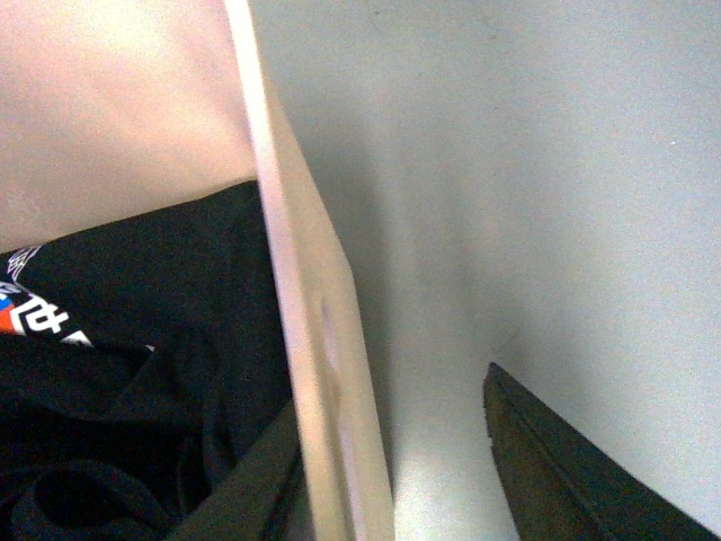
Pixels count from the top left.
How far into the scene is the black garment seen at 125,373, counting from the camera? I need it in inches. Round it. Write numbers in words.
Ten inches
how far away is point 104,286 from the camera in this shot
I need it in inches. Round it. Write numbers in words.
Ten inches
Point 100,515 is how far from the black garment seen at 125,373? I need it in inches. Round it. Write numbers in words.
Three inches
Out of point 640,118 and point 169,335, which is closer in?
Point 169,335
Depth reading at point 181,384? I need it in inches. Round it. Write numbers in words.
Nine inches
